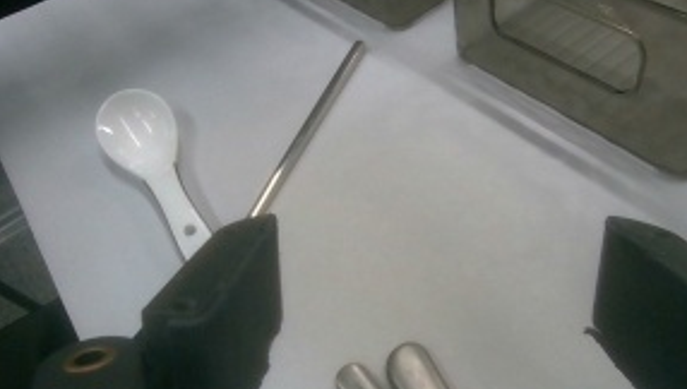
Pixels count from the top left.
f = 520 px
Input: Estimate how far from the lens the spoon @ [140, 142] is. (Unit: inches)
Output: approximately 11.8 inches
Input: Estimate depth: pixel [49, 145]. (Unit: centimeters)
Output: approximately 33.6 centimeters
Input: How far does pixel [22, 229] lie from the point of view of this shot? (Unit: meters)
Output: approximately 1.218 meters
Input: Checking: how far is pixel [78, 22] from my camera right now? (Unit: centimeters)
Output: approximately 43.0 centimeters
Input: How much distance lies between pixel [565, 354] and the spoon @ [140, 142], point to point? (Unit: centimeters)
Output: approximately 24.2 centimeters
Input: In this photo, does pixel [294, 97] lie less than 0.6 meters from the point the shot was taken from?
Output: yes
